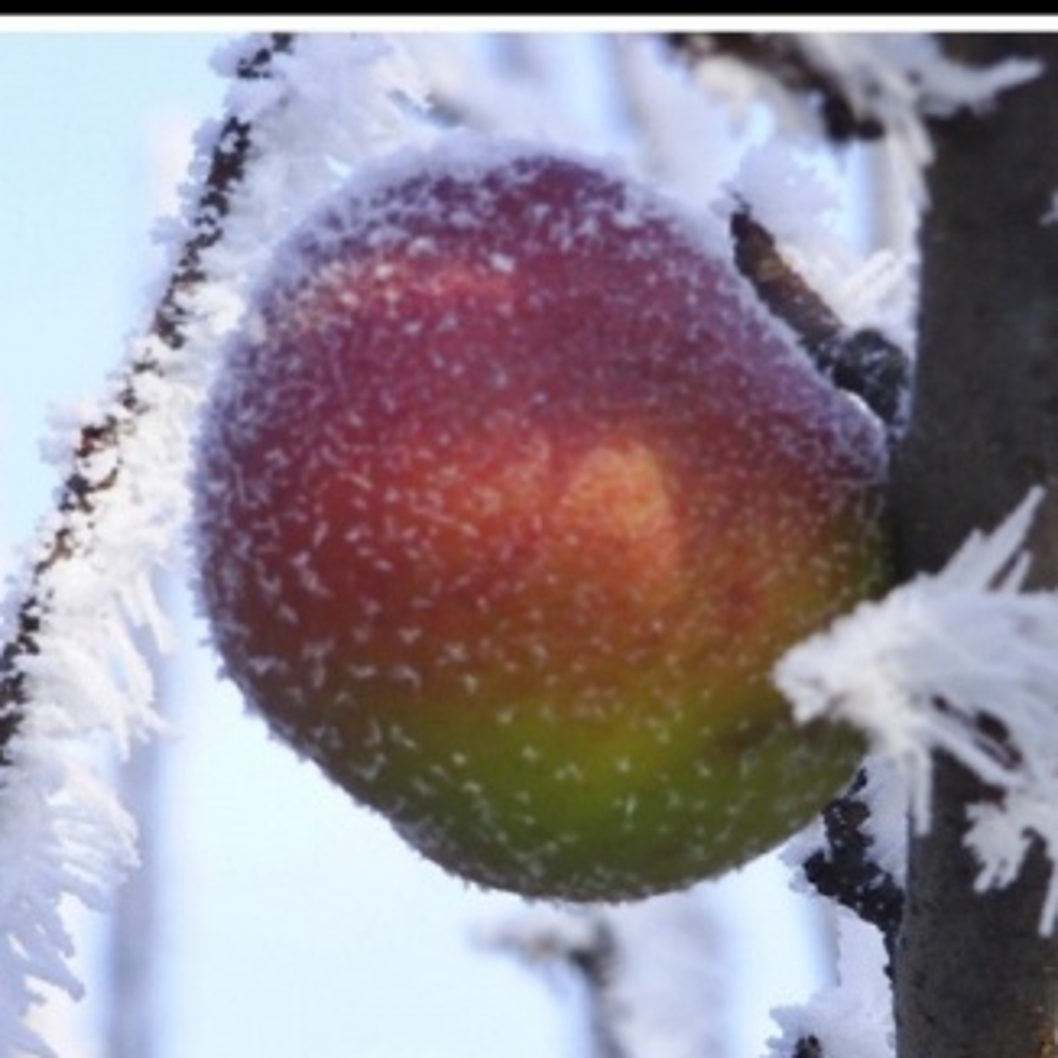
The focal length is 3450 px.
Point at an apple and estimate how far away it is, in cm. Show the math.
Location: (533, 524)
Endpoints: (371, 173), (696, 874)
Size in pixels = √((696 − 371)² + (874 − 173)²) = 773 px
Actual size ≈ 6.5 cm
Depth = focal length × actual size ÷ size in pixels = 3450 × 6.5 ÷ 773 = 29.0 cm
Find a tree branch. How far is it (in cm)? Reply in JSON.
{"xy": [8, 689], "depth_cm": 33.9}
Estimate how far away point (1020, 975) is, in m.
0.31
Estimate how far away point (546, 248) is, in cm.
29.5
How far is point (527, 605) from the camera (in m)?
0.28
